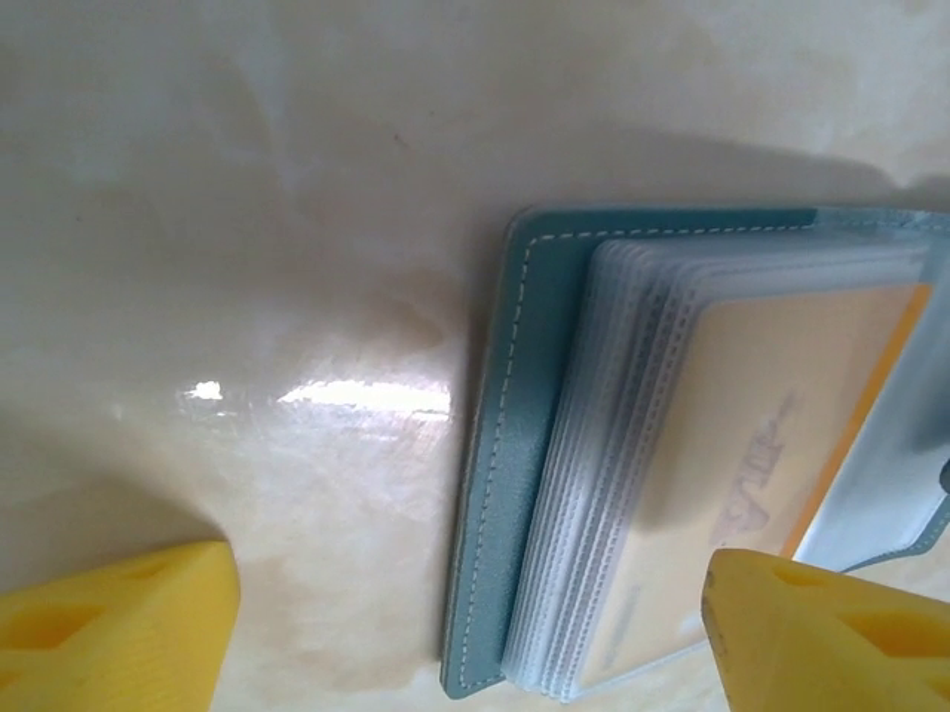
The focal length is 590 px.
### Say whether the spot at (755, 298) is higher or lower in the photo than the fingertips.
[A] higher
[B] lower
[A]

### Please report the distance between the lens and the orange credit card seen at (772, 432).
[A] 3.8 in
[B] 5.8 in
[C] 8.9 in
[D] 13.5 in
[A]

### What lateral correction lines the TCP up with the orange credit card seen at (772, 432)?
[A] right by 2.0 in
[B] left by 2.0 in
[A]

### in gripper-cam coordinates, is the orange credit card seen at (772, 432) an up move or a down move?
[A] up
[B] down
[A]

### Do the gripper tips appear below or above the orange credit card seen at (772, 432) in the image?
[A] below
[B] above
[A]

